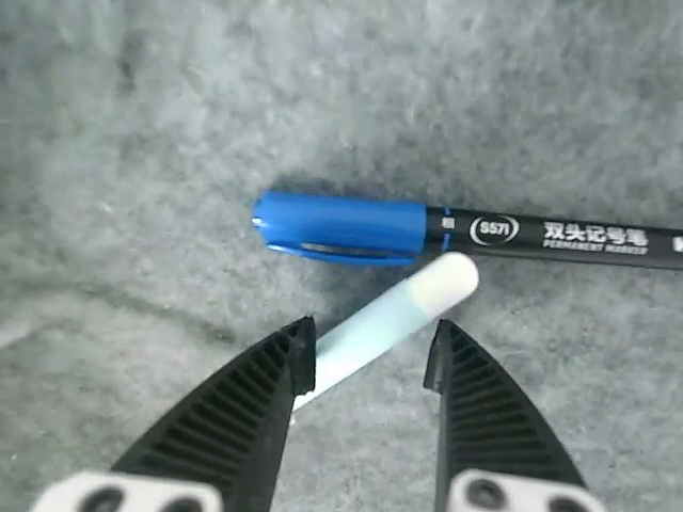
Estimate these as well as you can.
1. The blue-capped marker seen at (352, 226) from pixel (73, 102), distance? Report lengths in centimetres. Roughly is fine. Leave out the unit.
7
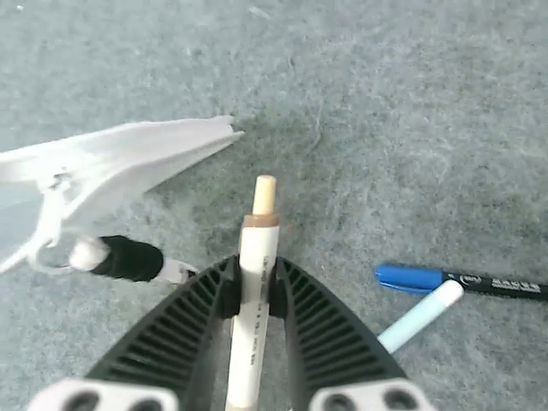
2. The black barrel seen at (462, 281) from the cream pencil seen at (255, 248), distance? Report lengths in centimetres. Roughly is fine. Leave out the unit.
16
